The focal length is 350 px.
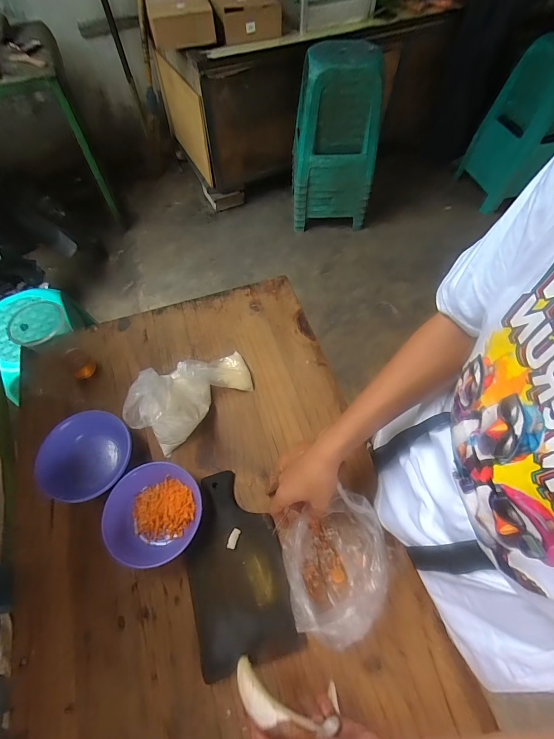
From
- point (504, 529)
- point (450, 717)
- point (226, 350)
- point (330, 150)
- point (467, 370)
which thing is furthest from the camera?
point (330, 150)

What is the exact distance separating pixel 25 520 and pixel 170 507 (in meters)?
0.265

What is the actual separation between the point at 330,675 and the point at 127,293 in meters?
2.610

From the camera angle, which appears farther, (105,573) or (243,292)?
(243,292)

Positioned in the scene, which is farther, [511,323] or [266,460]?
[266,460]

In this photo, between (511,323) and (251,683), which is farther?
(251,683)

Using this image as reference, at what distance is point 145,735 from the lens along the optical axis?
451 millimetres

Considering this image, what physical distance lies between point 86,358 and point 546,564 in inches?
31.73

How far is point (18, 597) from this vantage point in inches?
21.59

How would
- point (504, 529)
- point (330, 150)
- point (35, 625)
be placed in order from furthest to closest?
point (330, 150)
point (35, 625)
point (504, 529)

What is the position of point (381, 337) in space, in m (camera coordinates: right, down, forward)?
(0.570, -0.175, 1.890)

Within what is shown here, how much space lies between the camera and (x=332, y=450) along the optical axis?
436 mm

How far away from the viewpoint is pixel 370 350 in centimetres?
185.9

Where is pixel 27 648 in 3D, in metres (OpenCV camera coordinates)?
(-0.370, 0.414, 0.514)

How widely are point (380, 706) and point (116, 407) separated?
64.5 cm

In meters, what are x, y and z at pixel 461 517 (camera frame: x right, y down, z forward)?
(0.184, 0.147, 0.345)

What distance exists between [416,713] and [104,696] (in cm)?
41.8

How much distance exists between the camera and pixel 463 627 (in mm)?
425

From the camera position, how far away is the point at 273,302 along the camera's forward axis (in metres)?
0.823

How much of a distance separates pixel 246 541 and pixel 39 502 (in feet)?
1.223

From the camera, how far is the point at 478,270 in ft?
1.094

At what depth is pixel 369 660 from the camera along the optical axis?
47.8 cm

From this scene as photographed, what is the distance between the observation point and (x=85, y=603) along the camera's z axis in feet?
1.731
